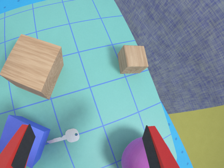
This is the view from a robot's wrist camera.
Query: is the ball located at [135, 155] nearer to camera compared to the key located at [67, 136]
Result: Yes.
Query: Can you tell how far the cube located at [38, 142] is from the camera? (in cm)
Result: 13 cm.
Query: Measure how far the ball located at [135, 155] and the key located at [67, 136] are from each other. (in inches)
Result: 4 in.
